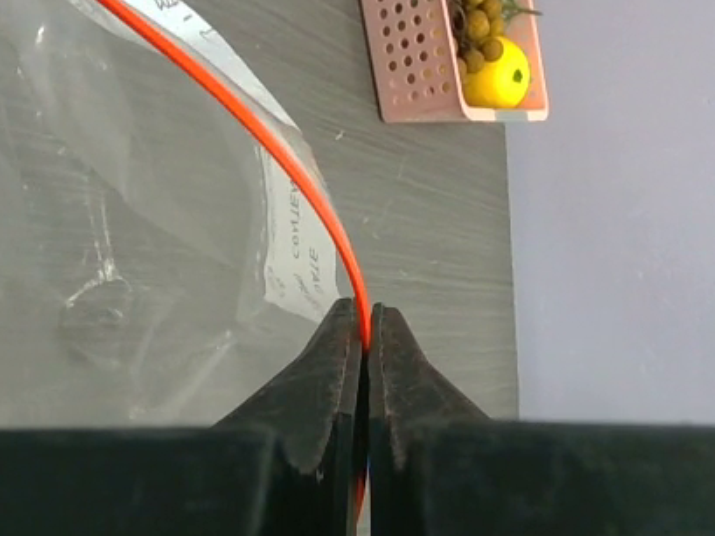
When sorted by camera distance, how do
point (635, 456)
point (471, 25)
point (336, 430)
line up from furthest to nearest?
point (471, 25) → point (336, 430) → point (635, 456)

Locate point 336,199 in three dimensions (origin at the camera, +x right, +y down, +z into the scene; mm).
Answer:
(-16, -53, 534)

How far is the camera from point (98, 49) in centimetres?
35.6

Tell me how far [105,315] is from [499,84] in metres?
0.44

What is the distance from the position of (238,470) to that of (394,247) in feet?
1.84

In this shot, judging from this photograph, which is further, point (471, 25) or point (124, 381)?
point (471, 25)

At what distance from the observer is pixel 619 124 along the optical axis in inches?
31.32

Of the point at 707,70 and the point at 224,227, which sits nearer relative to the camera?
the point at 224,227

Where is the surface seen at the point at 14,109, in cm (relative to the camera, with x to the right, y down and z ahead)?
(-16.5, -7.7, 32.9)

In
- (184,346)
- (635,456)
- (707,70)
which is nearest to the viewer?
(635,456)

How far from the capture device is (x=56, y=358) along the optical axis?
340 millimetres

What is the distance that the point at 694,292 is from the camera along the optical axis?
73.8cm

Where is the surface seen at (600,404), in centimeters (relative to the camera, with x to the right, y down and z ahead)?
(28.1, 15.7, 79.0)

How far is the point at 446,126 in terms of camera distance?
0.70 metres

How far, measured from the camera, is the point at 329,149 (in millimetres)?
534

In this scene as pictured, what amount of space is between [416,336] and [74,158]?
34.9 cm

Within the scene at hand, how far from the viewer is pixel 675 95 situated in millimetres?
761

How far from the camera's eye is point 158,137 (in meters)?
0.39

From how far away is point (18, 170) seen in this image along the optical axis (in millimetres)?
331

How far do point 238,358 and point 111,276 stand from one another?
94mm

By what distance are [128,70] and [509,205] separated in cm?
55.0

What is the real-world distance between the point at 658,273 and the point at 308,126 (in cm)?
46.2

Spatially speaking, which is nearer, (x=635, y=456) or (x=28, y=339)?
(x=635, y=456)
